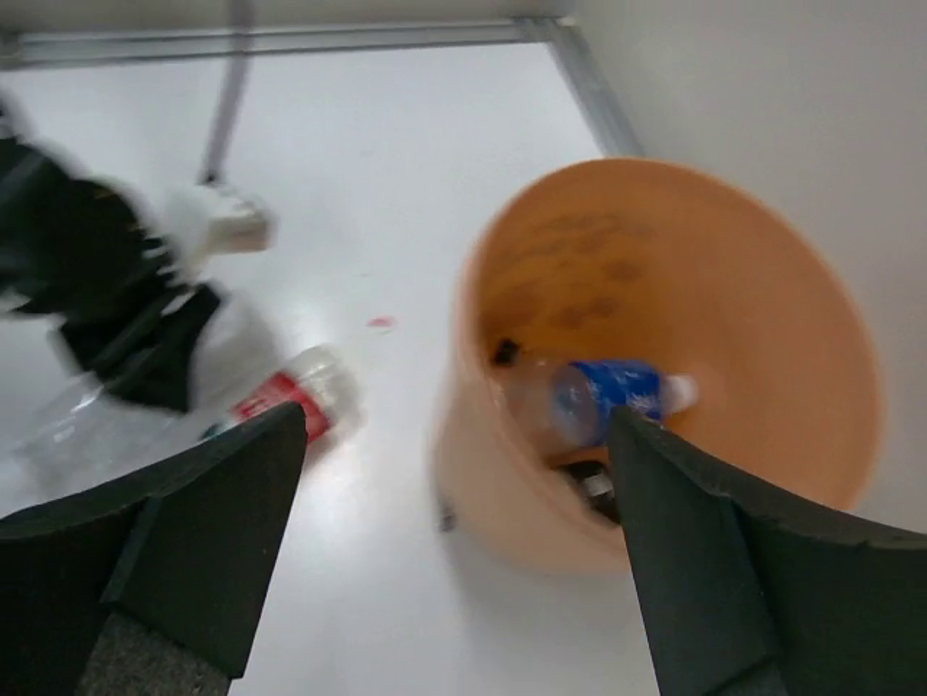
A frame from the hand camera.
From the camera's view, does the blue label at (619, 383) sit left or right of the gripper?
Right

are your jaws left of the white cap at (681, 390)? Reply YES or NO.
YES

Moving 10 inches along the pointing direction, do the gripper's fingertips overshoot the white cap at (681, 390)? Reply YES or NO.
YES

